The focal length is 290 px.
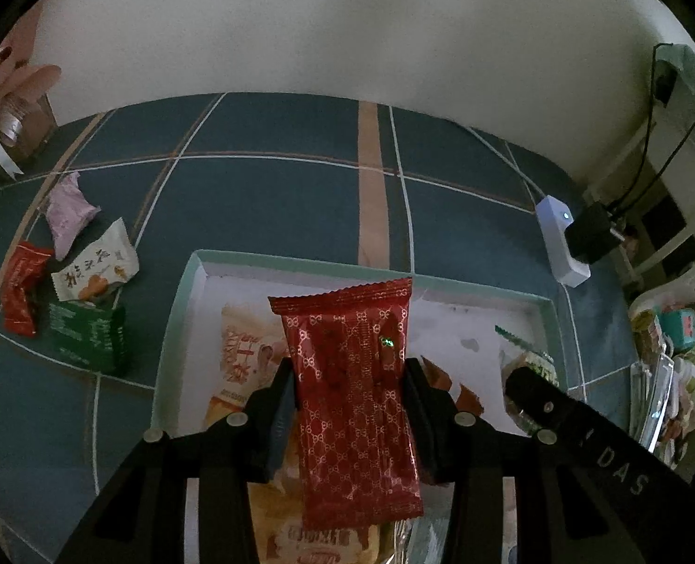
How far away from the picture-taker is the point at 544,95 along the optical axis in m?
0.296

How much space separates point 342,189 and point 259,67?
0.235 meters

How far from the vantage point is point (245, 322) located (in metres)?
0.162

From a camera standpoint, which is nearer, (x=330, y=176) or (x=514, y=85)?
(x=330, y=176)

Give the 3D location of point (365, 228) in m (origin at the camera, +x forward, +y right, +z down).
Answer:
(0.235, 0.015, -0.045)

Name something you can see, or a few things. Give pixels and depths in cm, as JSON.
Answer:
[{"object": "pale green tray", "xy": [302, 264], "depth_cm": 18.2}, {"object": "long red patterned snack packet", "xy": [354, 392], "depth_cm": 10.4}]

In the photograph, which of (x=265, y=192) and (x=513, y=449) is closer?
(x=513, y=449)

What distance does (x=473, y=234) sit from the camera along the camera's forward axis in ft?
0.848

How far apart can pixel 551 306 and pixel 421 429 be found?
19.9cm

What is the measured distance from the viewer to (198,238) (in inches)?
8.02

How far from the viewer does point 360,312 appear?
0.371ft

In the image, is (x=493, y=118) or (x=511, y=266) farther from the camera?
(x=493, y=118)

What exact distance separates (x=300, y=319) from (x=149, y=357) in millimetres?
131

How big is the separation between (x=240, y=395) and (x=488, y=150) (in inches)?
16.55

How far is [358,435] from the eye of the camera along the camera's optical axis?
0.321 ft

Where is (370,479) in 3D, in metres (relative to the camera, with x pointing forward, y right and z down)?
(0.090, 0.009, 0.075)

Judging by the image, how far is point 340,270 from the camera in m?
0.187

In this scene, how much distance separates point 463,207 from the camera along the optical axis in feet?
0.900
